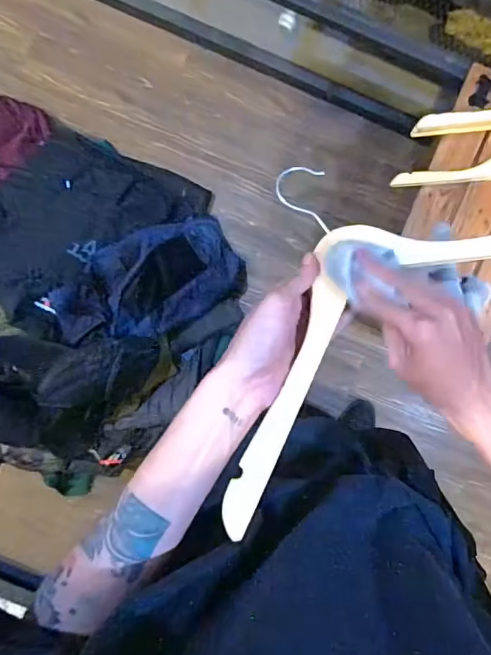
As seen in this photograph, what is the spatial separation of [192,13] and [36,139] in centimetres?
77.6

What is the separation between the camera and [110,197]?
4.807 ft

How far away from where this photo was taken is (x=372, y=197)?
1.519 meters

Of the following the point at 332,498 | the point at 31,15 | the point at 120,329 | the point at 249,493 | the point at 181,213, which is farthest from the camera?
the point at 31,15

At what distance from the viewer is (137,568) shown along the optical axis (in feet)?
1.168

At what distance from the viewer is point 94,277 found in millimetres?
1281

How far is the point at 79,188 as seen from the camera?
1444 mm

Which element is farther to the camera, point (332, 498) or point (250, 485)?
point (332, 498)

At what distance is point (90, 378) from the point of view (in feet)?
4.331

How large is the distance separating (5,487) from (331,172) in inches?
59.45

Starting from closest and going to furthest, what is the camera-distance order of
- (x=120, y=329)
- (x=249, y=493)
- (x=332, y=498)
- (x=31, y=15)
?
(x=249, y=493), (x=332, y=498), (x=120, y=329), (x=31, y=15)

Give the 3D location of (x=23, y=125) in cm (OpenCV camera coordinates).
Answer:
(-59.8, -56.5, 145.0)

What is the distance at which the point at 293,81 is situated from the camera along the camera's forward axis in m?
1.539

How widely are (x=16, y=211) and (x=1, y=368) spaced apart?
430 mm

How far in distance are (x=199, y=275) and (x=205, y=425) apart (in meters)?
1.102

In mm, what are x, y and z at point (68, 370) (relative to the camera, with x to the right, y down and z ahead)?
(-443, 119, 1291)

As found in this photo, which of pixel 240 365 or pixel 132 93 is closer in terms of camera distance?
pixel 240 365

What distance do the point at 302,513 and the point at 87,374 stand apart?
1.021 meters

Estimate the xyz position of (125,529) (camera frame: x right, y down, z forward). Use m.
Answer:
(-0.086, 0.154, 0.356)

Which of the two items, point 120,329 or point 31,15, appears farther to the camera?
point 31,15

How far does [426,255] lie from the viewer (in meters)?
0.402

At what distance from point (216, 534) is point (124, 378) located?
1.030 m

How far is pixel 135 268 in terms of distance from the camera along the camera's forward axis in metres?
1.344
